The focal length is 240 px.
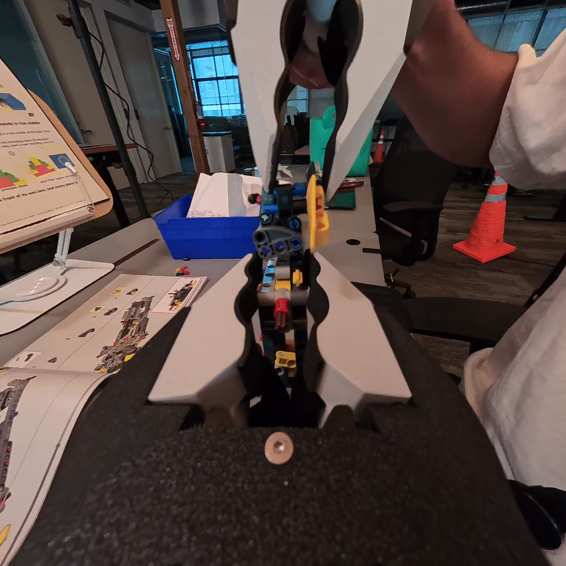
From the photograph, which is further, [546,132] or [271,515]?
[546,132]

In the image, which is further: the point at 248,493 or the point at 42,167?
the point at 42,167

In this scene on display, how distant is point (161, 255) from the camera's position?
581 mm

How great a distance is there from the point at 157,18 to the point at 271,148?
6.913 metres

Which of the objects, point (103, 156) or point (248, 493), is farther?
point (103, 156)

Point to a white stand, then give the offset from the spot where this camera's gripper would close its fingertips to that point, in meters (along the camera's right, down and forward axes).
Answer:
(48, 273), offset (-0.506, -0.006, 0.361)

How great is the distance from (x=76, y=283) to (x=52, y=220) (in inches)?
5.66

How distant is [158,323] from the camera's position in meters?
0.375

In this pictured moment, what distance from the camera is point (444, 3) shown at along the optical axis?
0.180 metres

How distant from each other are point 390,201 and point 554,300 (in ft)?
3.627

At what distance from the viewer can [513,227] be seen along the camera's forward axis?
237.2 centimetres

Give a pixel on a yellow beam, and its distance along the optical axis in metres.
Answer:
(318, 214), 0.099 metres

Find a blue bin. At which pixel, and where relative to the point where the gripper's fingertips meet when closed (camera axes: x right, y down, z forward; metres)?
(208, 235), offset (-0.161, -0.088, 0.362)

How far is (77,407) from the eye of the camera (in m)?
0.222

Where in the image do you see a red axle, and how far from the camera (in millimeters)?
(280, 307), 106 millimeters

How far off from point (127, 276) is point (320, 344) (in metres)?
0.538

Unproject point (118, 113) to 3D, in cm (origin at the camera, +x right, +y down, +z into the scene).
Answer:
(-281.9, -290.0, 407.3)

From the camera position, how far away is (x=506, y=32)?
14.942 ft

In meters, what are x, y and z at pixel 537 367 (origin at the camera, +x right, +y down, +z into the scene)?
(0.196, 0.065, 0.183)

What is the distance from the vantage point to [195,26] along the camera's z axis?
14.240 feet

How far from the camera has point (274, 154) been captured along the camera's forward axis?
0.108 metres
